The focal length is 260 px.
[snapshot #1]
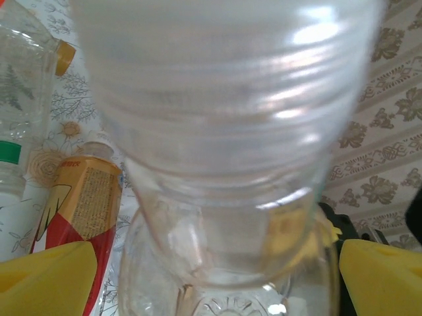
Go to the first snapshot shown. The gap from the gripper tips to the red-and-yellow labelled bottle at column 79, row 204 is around 17.1 cm.
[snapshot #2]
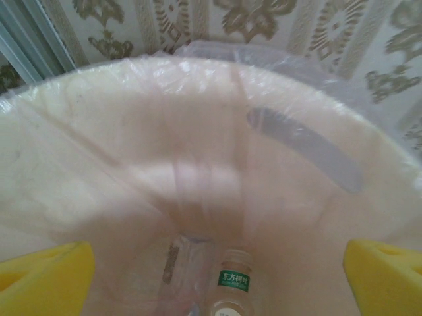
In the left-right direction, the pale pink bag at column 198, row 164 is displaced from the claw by 1.6 cm left.
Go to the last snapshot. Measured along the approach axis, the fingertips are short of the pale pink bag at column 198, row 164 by 14.3 cm.
